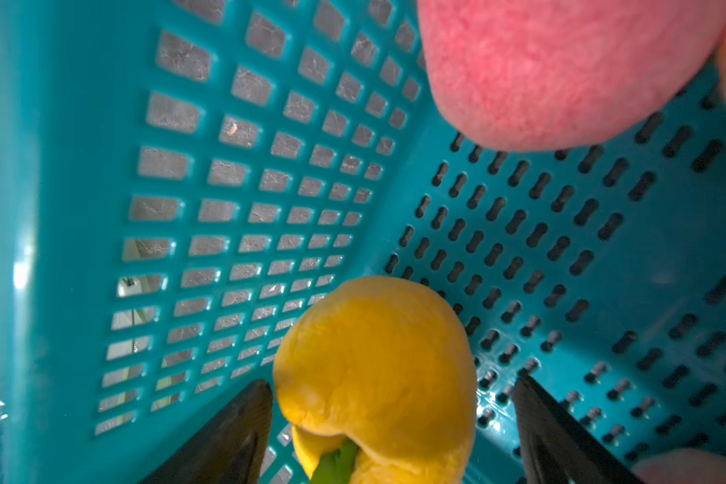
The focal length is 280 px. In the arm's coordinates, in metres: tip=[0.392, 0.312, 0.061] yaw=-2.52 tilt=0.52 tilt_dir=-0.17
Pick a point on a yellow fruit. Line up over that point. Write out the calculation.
Yellow fruit: at (375, 378)
Where the gripper would land: (391, 404)
Error right in the picture ≈ 0.001 m
Error up in the picture ≈ 0.017 m
Picture right, in the arm's axes = (cos(yaw), sin(yaw)) = (cos(-2.52), sin(-2.52)) = (-0.813, -0.582)
Picture up, in the arm's axes = (-sin(yaw), cos(yaw)) = (0.582, -0.813)
Move = error right * picture right + error up * picture up = 0.001 * (-0.813, -0.582) + 0.017 * (0.582, -0.813) = (0.009, -0.014) m
Goal = tip + move = (0.392, 0.312) + (0.009, -0.014) = (0.401, 0.298) m
Distance to move = sqrt(0.009^2 + (-0.014)^2) = 0.017 m
Lined up before the move (within 0.02 m)? 0.017 < 0.02, so yes
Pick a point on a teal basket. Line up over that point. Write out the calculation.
Teal basket: at (235, 161)
Where the gripper would land: (391, 404)
Error right in the picture ≈ -0.031 m
Error up in the picture ≈ 0.072 m
Picture right, in the arm's axes = (cos(yaw), sin(yaw)) = (cos(-2.52), sin(-2.52)) = (-0.813, -0.582)
Picture up, in the arm's axes = (-sin(yaw), cos(yaw)) = (0.582, -0.813)
Move = error right * picture right + error up * picture up = -0.031 * (-0.813, -0.582) + 0.072 * (0.582, -0.813) = (0.067, -0.040) m
Goal = tip + move = (0.392, 0.312) + (0.067, -0.040) = (0.459, 0.272) m
Distance to move = sqrt(0.067^2 + (-0.040)^2) = 0.078 m
Lined up before the move (within 0.02 m)? 0.078 >= 0.02, so no
